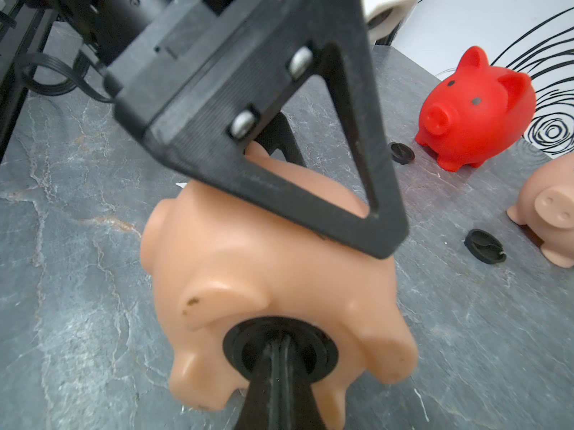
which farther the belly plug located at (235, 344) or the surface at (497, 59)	the surface at (497, 59)
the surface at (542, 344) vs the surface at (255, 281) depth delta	125 millimeters
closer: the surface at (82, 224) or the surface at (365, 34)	the surface at (365, 34)
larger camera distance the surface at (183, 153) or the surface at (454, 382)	the surface at (454, 382)
